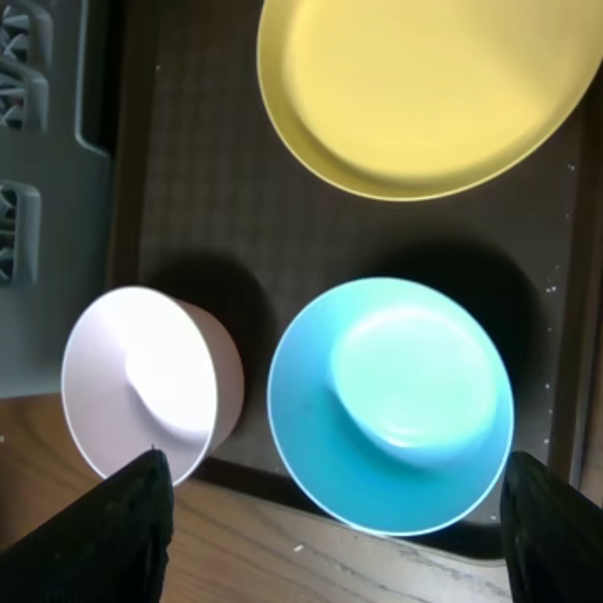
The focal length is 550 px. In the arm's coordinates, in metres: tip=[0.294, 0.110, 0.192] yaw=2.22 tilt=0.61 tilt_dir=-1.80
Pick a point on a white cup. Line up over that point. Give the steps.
White cup: pixel (154, 379)
Where the gripper would land: (488, 381)
Offset right in the picture ≈ -0.218 m
Offset up in the picture ≈ -0.011 m
Picture right, in the arm's axes = (cos(yaw), sin(yaw)) = (cos(2.22), sin(2.22)) = (-0.605, 0.797)
Picture up, in the arm's axes = (-sin(yaw), cos(yaw)) = (-0.797, -0.605)
Move = offset right × picture right + offset up × picture up = -0.218 × (-0.605, 0.797) + (-0.011) × (-0.797, -0.605) = (0.141, -0.167) m
Goal = tip + move = (0.294, 0.110) + (0.141, -0.167) = (0.435, -0.057) m
Distance to move = √(0.141² + (-0.167)²) = 0.219 m
Lined up before moving (within 0.02 m)? 0.219 ≥ 0.02, so no
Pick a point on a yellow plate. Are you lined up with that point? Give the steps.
Yellow plate: pixel (422, 89)
Where the gripper would land: (488, 381)
Offset right in the picture ≈ -0.034 m
Offset up in the picture ≈ 0.152 m
Picture right, in the arm's axes = (cos(yaw), sin(yaw)) = (cos(2.22), sin(2.22)) = (-0.605, 0.797)
Picture up, in the arm's axes = (-sin(yaw), cos(yaw)) = (-0.797, -0.605)
Move = offset right × picture right + offset up × picture up = -0.034 × (-0.605, 0.797) + 0.152 × (-0.797, -0.605) = (-0.101, -0.119) m
Goal = tip + move = (0.294, 0.110) + (-0.101, -0.119) = (0.193, -0.009) m
Distance to move = √((-0.101)² + (-0.119)²) = 0.156 m
Lined up (within 0.02 m)? 0.156 ≥ 0.02, so no
